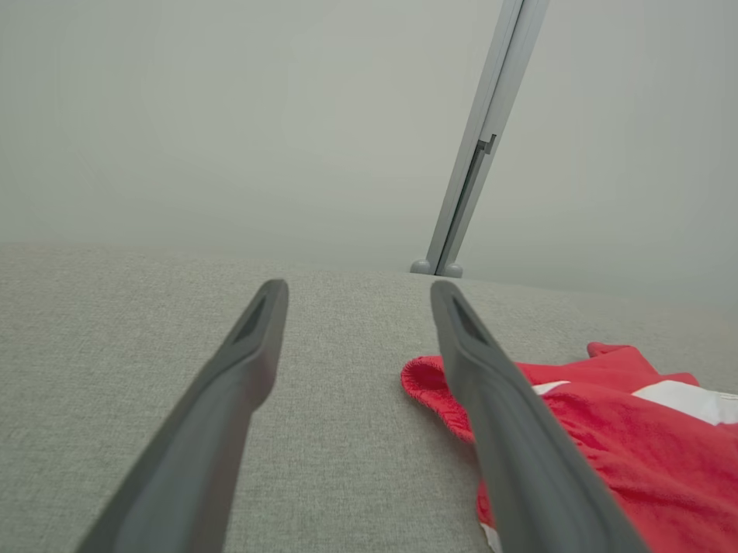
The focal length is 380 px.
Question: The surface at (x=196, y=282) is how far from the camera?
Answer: It's 37.6 centimeters away.

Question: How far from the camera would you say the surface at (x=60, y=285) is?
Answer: That's 33.5 centimeters.

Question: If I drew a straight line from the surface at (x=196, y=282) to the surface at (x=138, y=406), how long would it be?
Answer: It's about 15.8 centimeters.

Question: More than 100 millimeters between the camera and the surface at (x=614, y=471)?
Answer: Yes.

